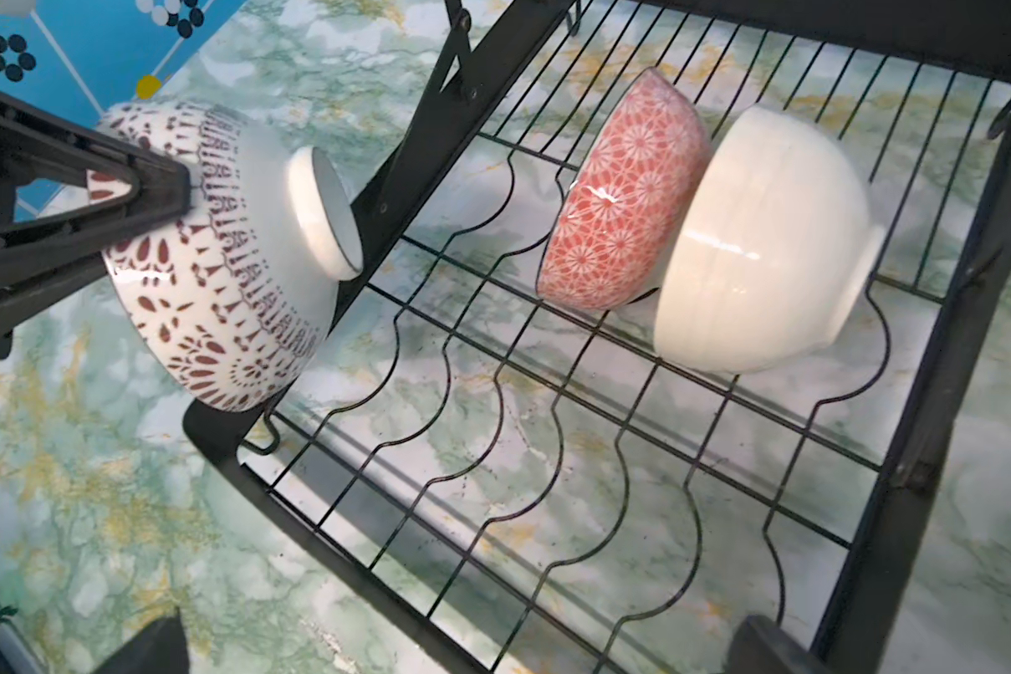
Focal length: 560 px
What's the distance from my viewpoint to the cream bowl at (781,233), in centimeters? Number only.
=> 21.4
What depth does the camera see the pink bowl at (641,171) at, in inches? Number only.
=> 9.3
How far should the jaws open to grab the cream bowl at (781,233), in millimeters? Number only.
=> 75
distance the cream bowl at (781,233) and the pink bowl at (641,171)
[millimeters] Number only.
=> 58
